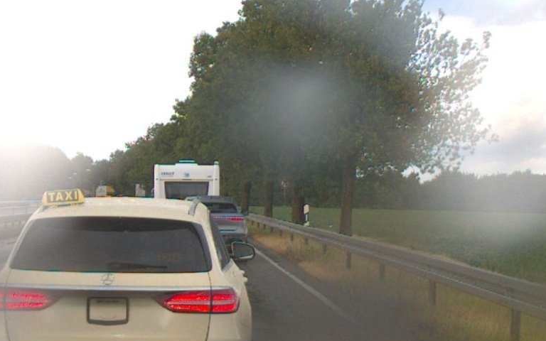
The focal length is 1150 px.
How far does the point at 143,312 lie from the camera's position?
6.97m

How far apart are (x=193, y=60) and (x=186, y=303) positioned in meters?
60.8

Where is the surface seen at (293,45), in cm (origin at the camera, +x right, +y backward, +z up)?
(75, -4111, 426)

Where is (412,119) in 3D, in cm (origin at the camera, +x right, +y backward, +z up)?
(605, -5015, 212)

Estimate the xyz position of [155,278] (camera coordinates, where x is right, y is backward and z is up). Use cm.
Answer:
(-71, -695, -63)

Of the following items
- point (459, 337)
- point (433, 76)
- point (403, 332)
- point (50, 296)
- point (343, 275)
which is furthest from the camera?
point (433, 76)

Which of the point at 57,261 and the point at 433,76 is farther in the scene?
the point at 433,76

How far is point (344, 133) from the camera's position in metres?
40.8

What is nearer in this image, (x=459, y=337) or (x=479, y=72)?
(x=459, y=337)

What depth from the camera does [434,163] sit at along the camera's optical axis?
41.6 metres

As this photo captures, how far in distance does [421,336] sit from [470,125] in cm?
3121

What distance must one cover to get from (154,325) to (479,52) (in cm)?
4016

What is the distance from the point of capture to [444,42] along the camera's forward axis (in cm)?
4797

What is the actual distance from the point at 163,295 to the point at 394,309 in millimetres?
8598

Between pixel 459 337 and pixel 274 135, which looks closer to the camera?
pixel 459 337

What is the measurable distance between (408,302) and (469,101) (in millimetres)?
27634

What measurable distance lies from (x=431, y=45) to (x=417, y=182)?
541 cm

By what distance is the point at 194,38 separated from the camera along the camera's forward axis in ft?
215

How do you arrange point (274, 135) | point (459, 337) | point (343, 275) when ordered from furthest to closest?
point (274, 135) → point (343, 275) → point (459, 337)

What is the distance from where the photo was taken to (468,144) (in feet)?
145

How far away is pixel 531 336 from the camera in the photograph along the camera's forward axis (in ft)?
41.0

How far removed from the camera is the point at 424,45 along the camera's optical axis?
44.3 m

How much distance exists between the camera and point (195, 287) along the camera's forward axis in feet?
23.0
